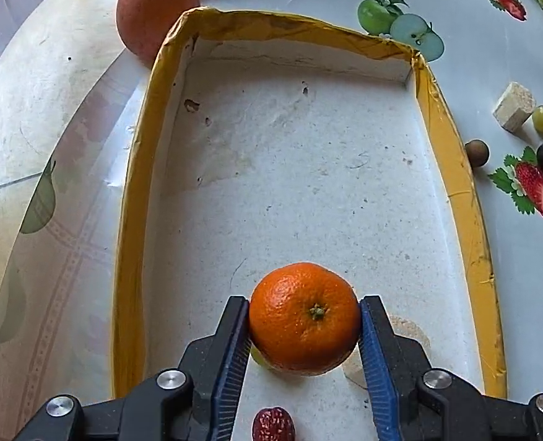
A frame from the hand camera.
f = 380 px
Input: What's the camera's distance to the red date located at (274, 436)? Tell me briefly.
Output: About 15.5 cm from the camera.
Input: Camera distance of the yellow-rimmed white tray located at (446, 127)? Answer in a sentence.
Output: The camera is 23.1 cm from the yellow-rimmed white tray located at (446, 127).
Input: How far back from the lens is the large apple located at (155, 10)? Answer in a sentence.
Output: It's about 23.3 cm away.
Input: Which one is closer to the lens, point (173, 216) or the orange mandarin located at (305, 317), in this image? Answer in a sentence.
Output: It looks like the orange mandarin located at (305, 317) is nearer.
